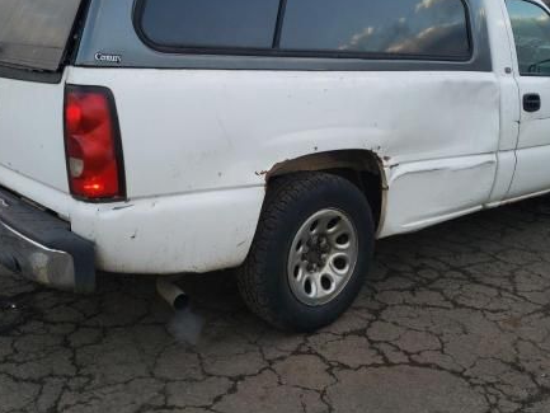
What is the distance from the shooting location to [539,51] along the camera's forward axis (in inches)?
175

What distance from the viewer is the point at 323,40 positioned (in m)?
3.15

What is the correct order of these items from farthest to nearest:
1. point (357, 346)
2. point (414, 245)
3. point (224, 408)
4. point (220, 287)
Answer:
point (414, 245) → point (220, 287) → point (357, 346) → point (224, 408)

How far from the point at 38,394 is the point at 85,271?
0.67 metres

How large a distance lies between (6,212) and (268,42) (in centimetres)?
140

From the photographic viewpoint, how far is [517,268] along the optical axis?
442 centimetres

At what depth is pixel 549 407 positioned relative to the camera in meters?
2.82

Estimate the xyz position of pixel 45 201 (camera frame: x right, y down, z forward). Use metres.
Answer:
(-0.99, -0.02, 2.76)

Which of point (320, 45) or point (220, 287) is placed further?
point (220, 287)

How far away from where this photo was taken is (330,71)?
3117 mm

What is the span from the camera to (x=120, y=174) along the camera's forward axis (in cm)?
251

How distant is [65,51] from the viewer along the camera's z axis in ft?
8.39

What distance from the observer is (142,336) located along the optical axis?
11.0 ft

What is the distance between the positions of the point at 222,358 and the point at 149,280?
1.03 m

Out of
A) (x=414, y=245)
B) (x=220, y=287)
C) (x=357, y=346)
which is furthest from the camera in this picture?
(x=414, y=245)

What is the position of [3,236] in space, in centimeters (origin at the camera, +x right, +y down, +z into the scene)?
(-120, 13, 285)

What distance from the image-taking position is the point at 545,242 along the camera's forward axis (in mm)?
4998

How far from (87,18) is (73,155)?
55 centimetres

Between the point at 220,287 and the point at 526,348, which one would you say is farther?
the point at 220,287

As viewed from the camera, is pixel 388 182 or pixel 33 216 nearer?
pixel 33 216

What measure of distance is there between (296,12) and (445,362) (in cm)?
185

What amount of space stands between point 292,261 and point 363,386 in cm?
67

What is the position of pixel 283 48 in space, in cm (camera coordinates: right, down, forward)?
(4, -74, 299)
